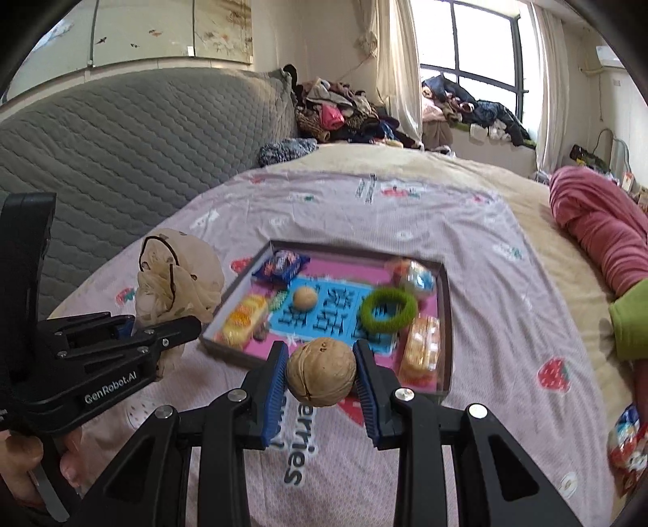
Give a pixel on the tray, and its distance along the optical axis in mm. (446,308), 303 millimetres
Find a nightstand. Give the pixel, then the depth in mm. No nightstand in this image.
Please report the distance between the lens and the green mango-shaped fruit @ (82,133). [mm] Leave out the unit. No green mango-shaped fruit in this image.
Find an orange pack and give the pixel. (424,349)
How far does the spot at (395,101) lie from the point of view of this shot? [mm] Leave out the unit. 1782
Guess how far the spot at (291,173) is from the lens. [mm] Leave out the unit. 825
Do you see a blue snack packet anywhere? (Y/N) Y.
